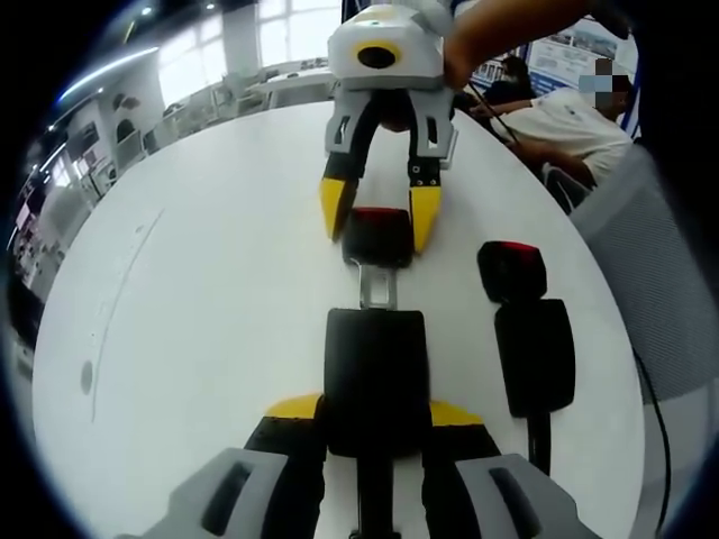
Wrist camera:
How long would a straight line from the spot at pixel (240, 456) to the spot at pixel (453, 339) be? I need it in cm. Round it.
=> 14
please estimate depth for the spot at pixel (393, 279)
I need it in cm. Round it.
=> 17
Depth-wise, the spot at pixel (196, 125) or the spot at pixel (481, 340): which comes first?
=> spot at pixel (481, 340)
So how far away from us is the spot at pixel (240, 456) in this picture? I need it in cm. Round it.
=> 5
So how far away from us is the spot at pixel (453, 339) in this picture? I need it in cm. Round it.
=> 15
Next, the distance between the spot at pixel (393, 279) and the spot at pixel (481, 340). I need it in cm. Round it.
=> 8
